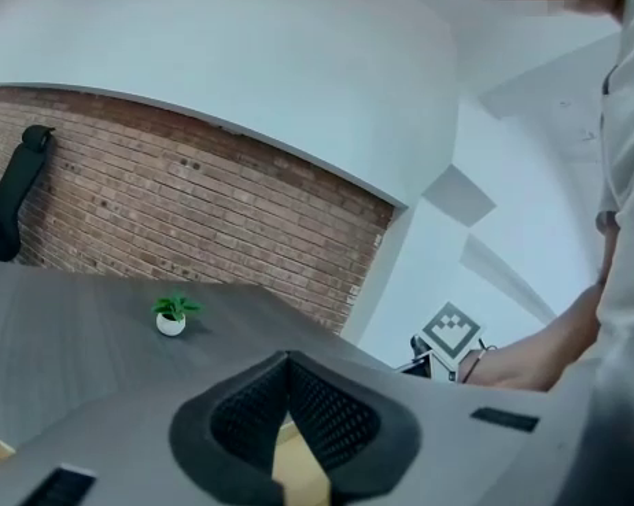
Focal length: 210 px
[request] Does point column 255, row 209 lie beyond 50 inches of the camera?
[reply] no
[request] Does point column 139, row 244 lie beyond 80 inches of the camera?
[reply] no
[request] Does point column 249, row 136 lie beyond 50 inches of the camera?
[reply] no
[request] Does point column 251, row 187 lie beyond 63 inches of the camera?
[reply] no
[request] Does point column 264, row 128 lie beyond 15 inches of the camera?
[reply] yes
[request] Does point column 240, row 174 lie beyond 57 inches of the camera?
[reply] no
